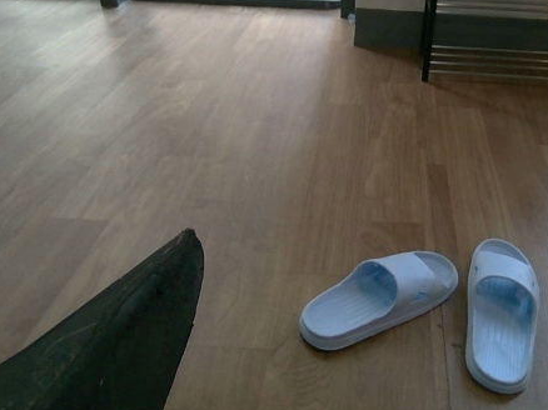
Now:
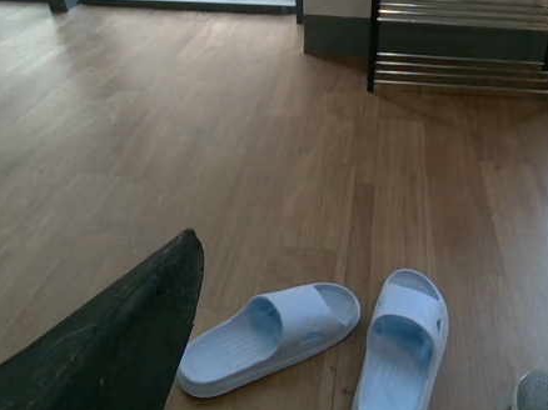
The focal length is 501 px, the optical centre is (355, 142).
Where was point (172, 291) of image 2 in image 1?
on the gripper
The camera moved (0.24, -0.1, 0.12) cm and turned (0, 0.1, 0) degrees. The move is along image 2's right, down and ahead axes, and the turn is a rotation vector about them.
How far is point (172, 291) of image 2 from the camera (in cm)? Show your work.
Same point in image 1: it moves with the camera, so can't triangulate
Estimated depth: about 8.6 cm
